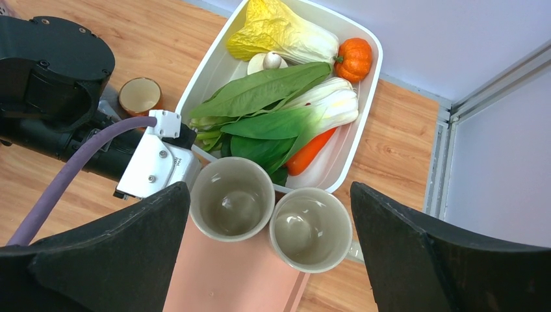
**Give the coordinates of the small pumpkin relative to where the fingertips meet when the gripper is closed, in m, camera axes x right, y down, z forward.**
(0.152, -0.188, 0.346)

**How far and in which direction is the cabbage from the gripper's fingertips? Give it as x, y, z in m using camera axes x right, y down, z forward.**
(0.030, -0.234, 0.333)

**Please provide the x, y, z coordinates, in m, of the carrot in a frame centered at the closed fingertips of the gripper and aligned with the camera (x right, y down, z forward).**
(0.070, -0.022, 0.313)

